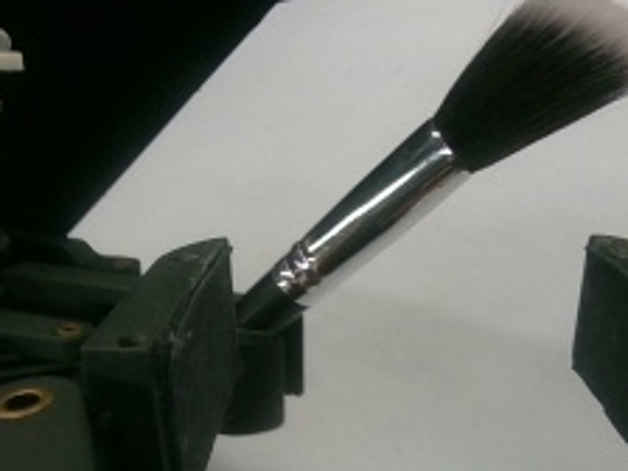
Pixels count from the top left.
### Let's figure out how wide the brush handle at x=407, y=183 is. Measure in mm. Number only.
13

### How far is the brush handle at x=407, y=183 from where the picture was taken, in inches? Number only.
4.6

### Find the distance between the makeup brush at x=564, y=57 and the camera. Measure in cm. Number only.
10.0

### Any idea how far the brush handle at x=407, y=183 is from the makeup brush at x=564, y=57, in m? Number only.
0.035

